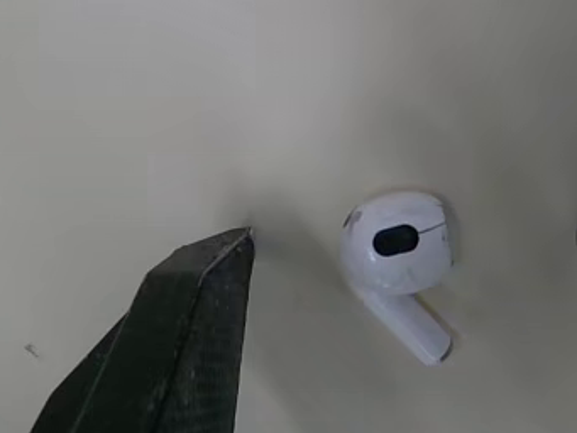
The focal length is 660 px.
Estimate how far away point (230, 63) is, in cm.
9.5
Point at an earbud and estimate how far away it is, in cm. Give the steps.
Position in the image: (395, 237)
Edges: (347, 278), (442, 278)
Span in the image = 442 − 347 = 95 px
Real span ≈ 1.5 cm
Distance = focal length × real span / span in the image = 660 × 1.5 / 95 = 10.4 cm
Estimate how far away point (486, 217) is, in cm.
10.2
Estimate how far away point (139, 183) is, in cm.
10.1
